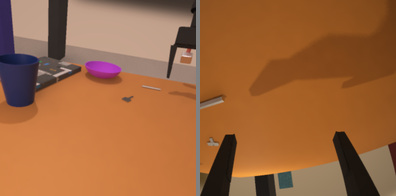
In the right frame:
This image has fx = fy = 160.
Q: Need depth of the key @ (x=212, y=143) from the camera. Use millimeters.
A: 254 millimeters.
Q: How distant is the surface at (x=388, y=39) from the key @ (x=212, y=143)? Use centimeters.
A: 29.5 centimeters.
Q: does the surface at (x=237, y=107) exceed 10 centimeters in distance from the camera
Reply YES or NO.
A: YES.
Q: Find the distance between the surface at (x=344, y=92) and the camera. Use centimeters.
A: 18.8 centimeters.
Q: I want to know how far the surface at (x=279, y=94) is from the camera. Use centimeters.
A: 16.5 centimeters.
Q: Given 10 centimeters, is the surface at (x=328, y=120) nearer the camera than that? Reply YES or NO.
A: NO.
